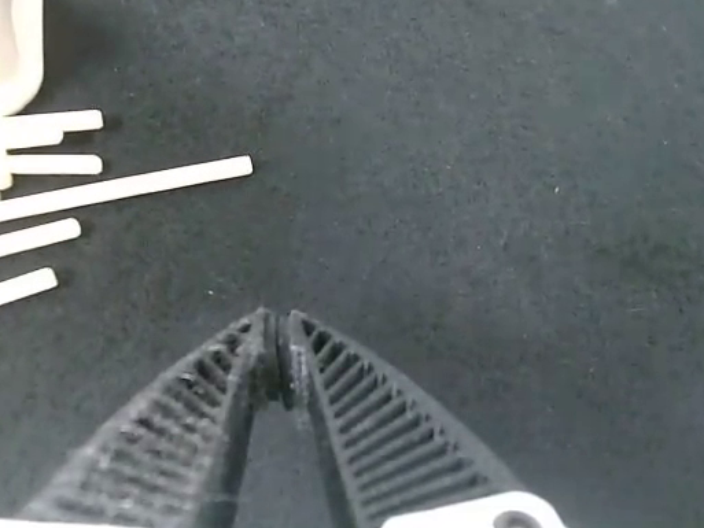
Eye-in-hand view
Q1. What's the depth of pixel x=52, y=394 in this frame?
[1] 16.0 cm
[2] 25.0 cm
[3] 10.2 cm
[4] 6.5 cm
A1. 1

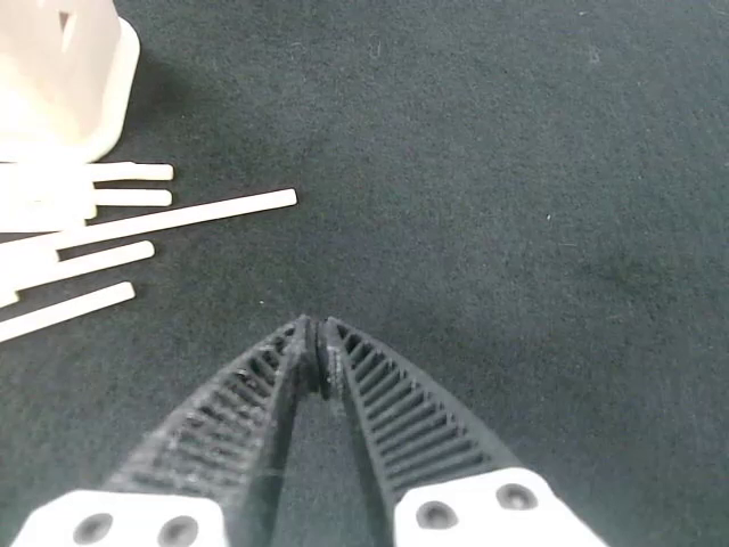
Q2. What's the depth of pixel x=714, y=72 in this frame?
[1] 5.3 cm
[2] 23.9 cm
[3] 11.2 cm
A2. 2

